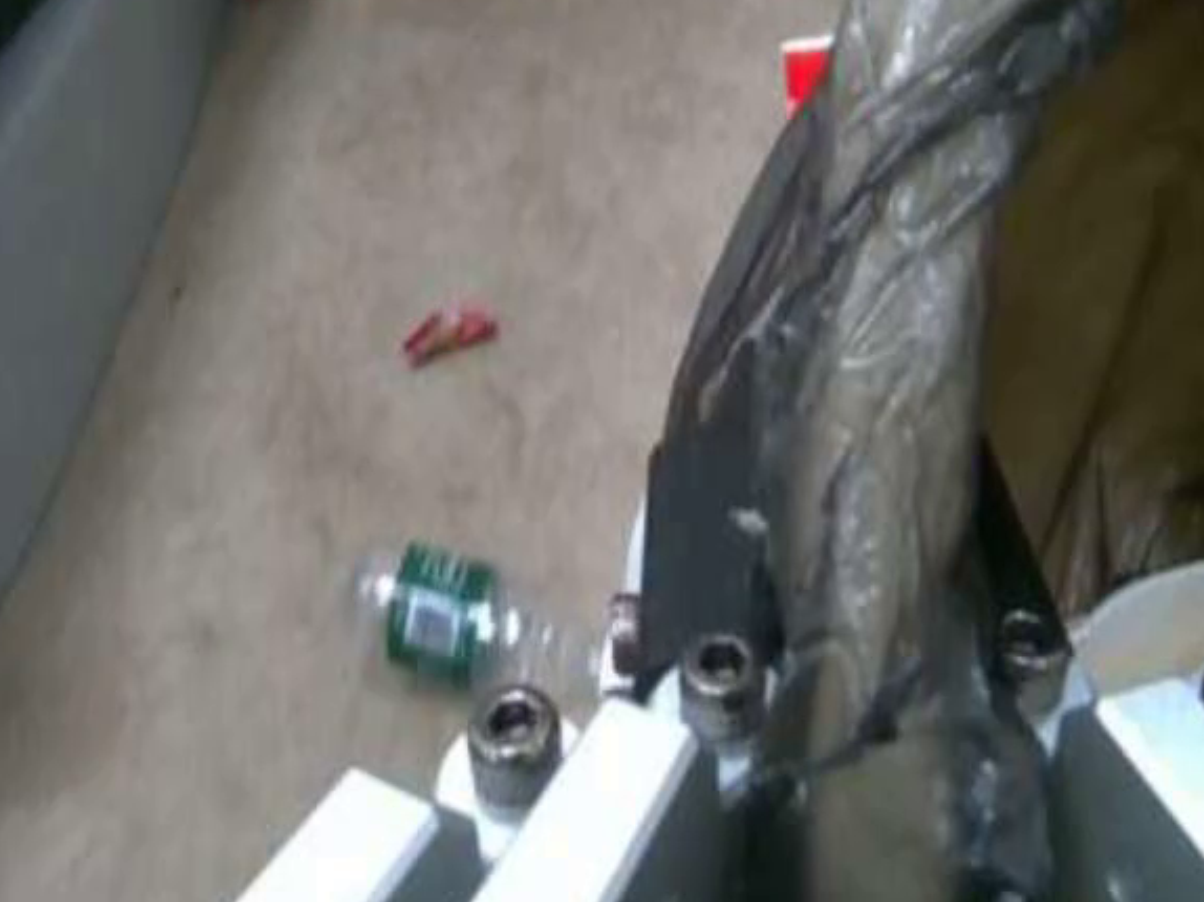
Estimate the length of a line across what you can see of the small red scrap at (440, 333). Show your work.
True size ≈ 7.2 cm
Endpoints: (404, 347), (492, 314)
Size in the image = √((492 − 404)² + (347 − 314)²) = 94 px
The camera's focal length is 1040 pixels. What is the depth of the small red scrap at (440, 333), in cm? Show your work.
Distance = focal length × true size ÷ size in the image = 1040 × 7.2 ÷ 94 = 79.7 cm
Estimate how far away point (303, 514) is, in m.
0.722
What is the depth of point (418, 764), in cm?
60.2
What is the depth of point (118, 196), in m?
0.824
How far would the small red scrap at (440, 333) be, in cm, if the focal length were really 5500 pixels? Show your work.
Distance = focal length × true size ÷ size in the image = 5500 × 7.2 ÷ 94 = 421.3 cm
